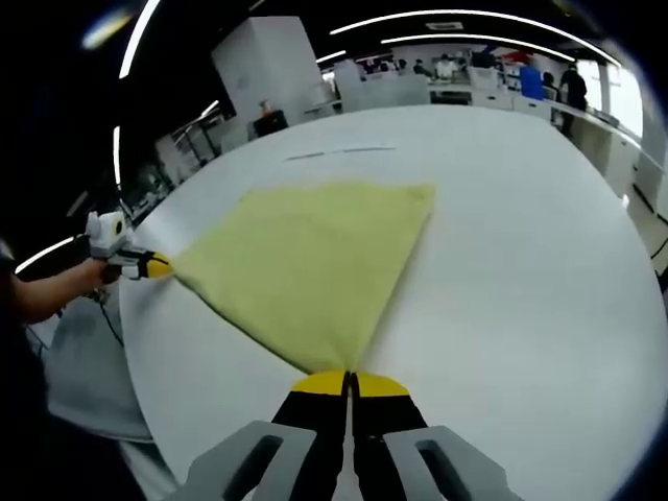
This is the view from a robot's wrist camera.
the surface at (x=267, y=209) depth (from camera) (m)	0.292
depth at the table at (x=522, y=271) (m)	0.129
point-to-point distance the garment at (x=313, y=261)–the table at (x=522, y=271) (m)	0.172
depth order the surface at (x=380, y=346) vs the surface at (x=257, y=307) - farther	surface at (x=257, y=307)
